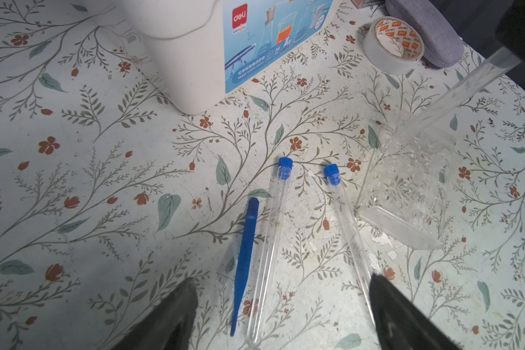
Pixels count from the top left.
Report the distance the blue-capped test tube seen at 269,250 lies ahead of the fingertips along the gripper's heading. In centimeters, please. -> I'd say 8.5 centimeters.
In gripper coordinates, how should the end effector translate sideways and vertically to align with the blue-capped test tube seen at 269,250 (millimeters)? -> You'd move 12 millimeters to the left and 68 millimeters down.
